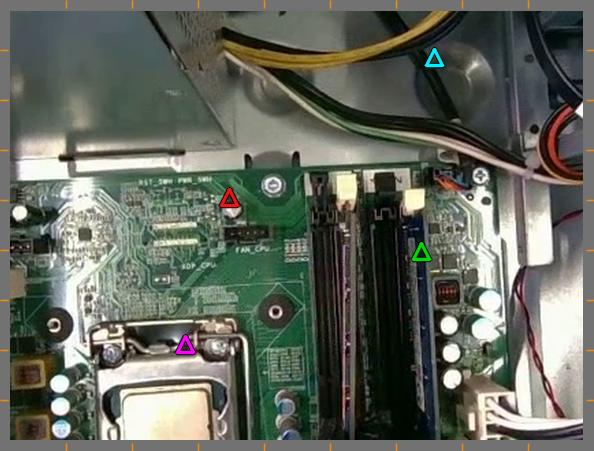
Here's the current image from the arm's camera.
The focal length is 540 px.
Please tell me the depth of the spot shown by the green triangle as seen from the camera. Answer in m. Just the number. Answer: 0.168
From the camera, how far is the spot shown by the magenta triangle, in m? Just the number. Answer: 0.183
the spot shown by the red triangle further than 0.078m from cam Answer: Yep.
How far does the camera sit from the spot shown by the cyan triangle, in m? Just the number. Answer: 0.201
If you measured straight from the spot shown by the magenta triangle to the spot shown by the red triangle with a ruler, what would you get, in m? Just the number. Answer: 0.052
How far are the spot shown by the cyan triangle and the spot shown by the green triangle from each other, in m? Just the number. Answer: 0.079
